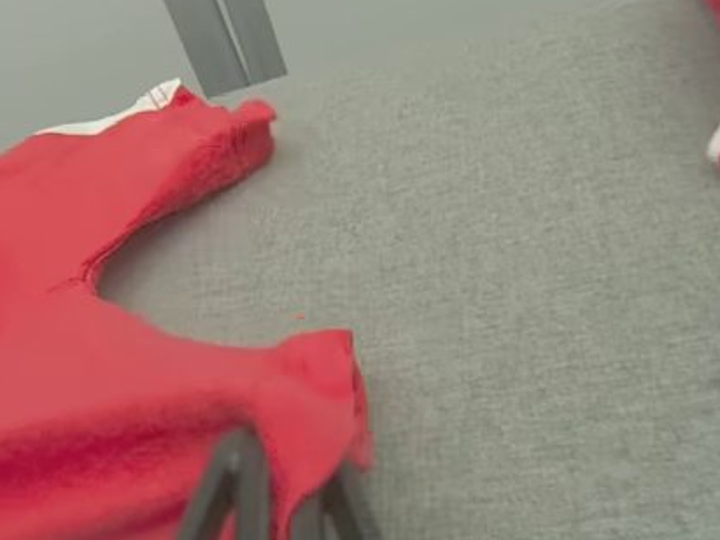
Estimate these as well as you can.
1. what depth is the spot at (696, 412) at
Close to 19.8 centimetres.
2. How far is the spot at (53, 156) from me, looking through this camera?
That's 35.2 centimetres.
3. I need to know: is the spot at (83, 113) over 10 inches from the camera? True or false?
true
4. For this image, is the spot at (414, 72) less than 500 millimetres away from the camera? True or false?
true
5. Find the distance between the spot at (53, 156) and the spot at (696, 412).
I'd say 26.3 centimetres.
